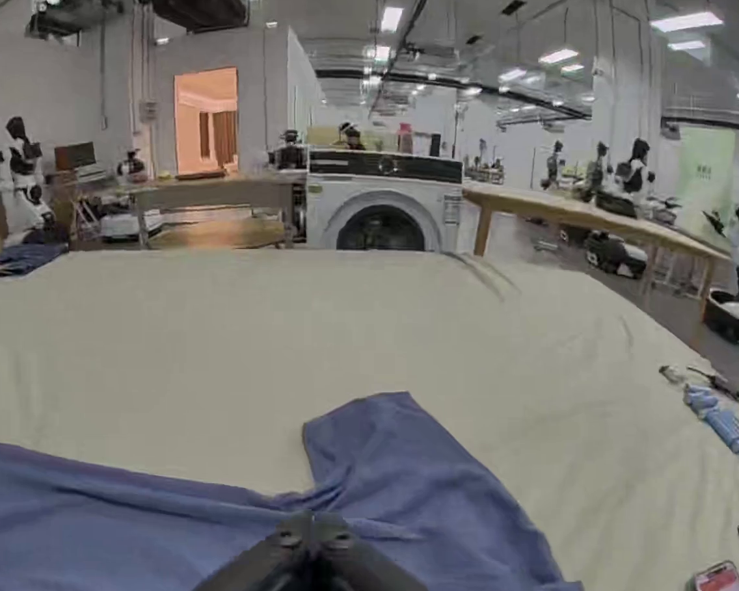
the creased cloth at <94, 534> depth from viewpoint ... 18.6 cm
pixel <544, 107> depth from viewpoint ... 716.0 cm
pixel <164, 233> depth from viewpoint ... 181.3 cm
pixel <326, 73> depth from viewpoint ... 729.7 cm
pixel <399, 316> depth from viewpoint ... 61.6 cm
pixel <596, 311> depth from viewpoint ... 76.1 cm
